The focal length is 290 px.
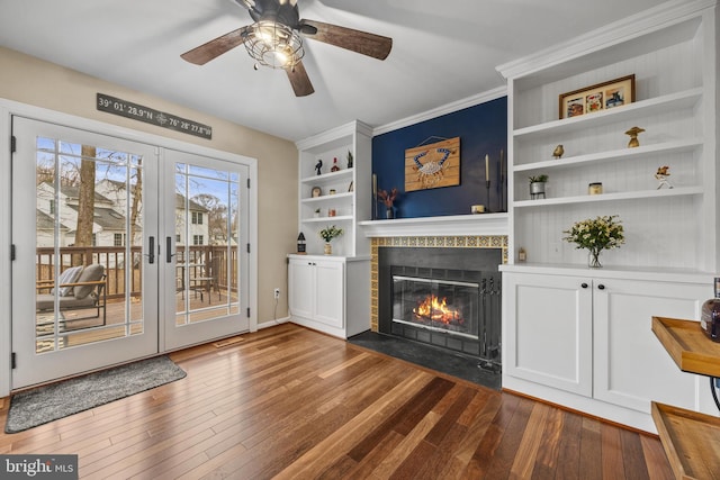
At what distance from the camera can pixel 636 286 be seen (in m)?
1.80

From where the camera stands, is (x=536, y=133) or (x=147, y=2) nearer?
(x=147, y=2)

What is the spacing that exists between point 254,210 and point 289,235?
64 cm

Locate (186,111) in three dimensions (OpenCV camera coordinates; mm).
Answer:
(-1871, -1380, 3129)

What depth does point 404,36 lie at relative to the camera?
6.67 feet

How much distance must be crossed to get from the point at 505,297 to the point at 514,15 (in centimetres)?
194

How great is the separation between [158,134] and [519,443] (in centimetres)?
393

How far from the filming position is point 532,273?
216 centimetres

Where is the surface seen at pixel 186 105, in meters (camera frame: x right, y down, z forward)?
(-1.84, -1.43, 3.08)

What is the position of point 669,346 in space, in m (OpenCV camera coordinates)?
(1.09, 0.38, 1.02)

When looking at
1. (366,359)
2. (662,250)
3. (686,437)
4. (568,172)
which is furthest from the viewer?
(366,359)

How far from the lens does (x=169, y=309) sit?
9.87 ft

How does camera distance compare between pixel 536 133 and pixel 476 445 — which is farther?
pixel 536 133

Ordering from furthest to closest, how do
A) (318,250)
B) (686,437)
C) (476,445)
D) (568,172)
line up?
1. (318,250)
2. (568,172)
3. (476,445)
4. (686,437)

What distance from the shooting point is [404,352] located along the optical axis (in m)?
3.02

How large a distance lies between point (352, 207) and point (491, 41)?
2206 millimetres

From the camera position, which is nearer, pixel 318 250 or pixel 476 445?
pixel 476 445

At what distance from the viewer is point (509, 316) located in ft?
7.43

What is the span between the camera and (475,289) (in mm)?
2926

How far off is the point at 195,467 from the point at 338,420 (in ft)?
2.64

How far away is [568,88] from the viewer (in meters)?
2.37

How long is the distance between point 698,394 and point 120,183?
4.50 meters

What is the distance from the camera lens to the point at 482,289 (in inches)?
112
